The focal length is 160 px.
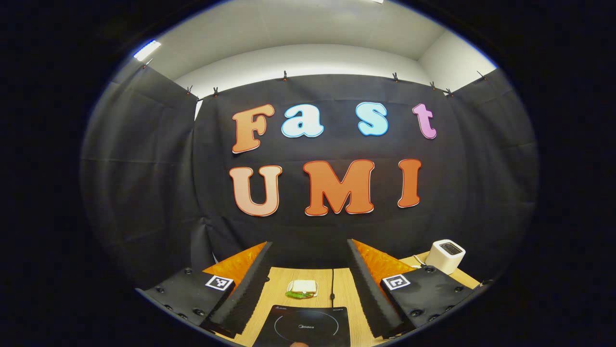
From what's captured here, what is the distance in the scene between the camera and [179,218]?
0.637 m

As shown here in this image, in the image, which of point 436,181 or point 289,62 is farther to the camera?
point 289,62

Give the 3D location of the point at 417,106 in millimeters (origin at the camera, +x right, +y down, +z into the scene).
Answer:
(667, -471, 679)

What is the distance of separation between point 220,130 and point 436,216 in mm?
1531

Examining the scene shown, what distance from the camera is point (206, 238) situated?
0.795 meters

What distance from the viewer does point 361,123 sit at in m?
0.758

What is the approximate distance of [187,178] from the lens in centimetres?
77.7

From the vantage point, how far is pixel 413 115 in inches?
27.45

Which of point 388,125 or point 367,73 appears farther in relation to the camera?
point 367,73

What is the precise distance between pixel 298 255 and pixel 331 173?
577mm

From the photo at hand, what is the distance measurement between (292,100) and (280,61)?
2.451 feet

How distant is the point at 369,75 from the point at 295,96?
525 millimetres

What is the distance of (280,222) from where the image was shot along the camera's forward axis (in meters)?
0.810

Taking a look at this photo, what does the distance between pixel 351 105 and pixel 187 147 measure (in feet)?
3.548

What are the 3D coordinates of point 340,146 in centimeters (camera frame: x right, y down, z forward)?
(16.9, -16.4, 77.4)

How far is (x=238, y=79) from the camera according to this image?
104.3 centimetres

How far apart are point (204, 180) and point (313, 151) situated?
28.91 inches

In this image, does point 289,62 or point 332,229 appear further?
point 289,62

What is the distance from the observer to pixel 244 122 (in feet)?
2.882

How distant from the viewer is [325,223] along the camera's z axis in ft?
2.552
